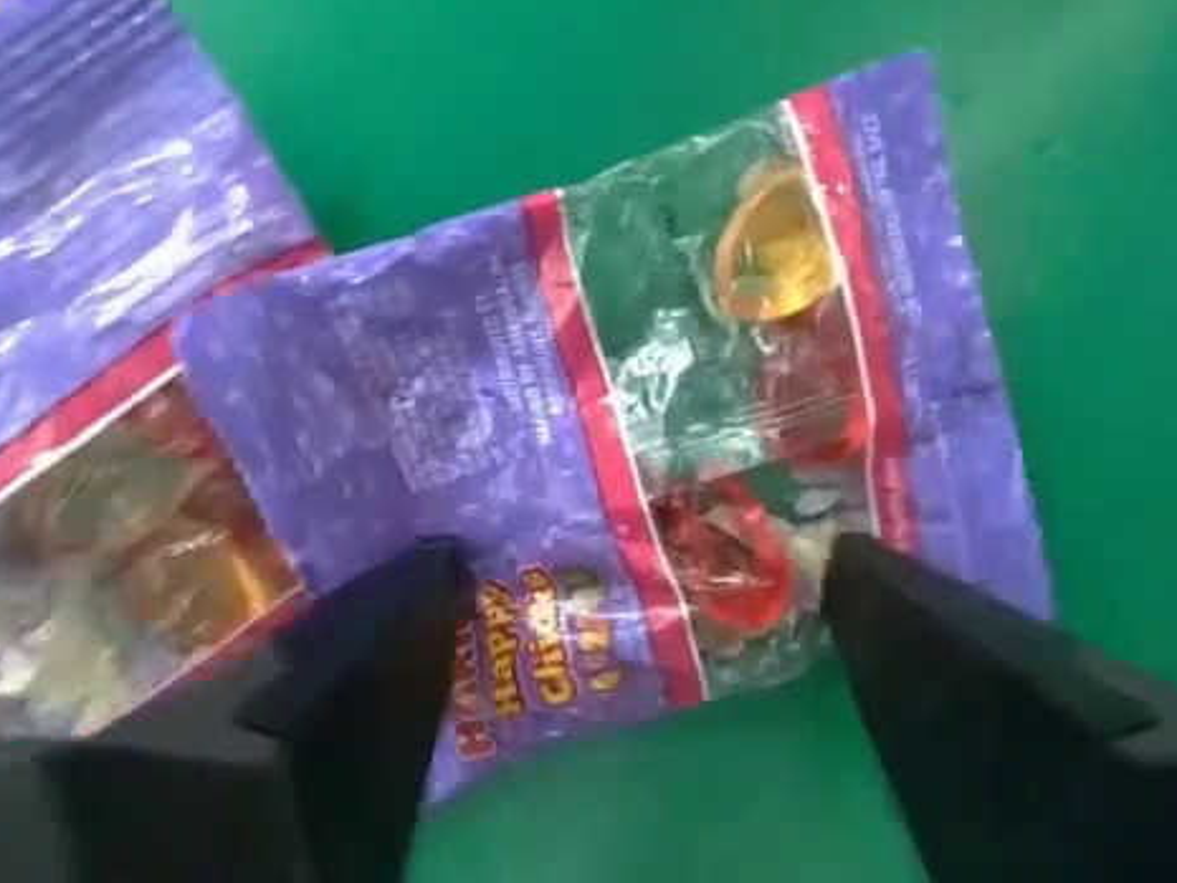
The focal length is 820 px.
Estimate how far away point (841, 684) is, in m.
0.109
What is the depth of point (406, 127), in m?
0.111
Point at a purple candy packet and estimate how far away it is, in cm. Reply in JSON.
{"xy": [646, 378], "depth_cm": 9.9}
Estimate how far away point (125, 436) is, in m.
0.095
